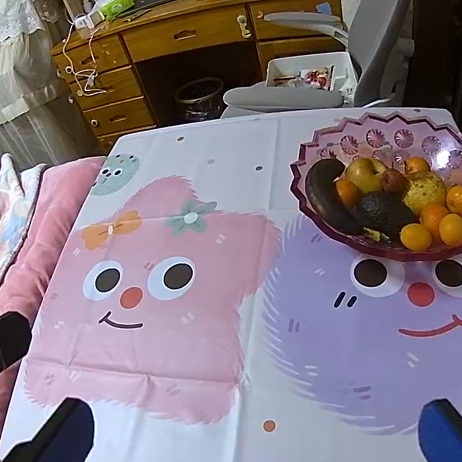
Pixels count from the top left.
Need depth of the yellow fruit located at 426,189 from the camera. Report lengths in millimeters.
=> The depth of the yellow fruit located at 426,189 is 427 millimetres.
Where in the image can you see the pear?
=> 366,173
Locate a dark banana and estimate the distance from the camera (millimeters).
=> 325,192, 425 millimetres
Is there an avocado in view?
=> yep
